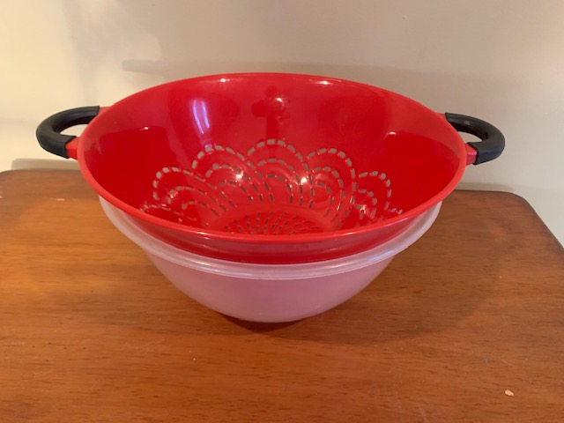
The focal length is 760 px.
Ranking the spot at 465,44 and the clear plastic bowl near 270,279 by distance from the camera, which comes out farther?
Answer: the spot at 465,44
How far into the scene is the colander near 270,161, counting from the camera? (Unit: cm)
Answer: ~64.6cm
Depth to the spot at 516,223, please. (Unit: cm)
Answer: ~65.5cm
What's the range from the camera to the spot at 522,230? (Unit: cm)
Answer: ~64.5cm
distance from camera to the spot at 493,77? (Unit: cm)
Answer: ~65.6cm
